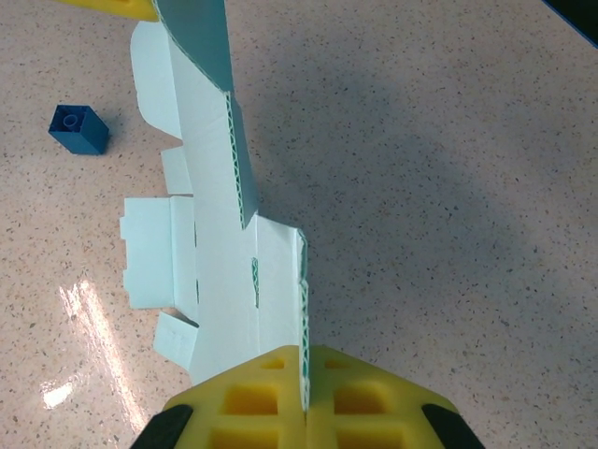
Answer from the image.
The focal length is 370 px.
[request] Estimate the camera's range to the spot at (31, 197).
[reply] It's roughly 0.360 metres from the lens.
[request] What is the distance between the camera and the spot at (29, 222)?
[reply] Approximately 0.350 metres.
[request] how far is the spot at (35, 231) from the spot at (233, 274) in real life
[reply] Just about 0.279 metres.
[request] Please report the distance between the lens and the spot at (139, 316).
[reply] Maybe 0.317 metres.
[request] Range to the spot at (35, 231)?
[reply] Maybe 0.347 metres.
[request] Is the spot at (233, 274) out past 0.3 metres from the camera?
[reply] no
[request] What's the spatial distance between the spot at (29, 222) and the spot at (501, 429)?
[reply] It's about 0.454 metres.
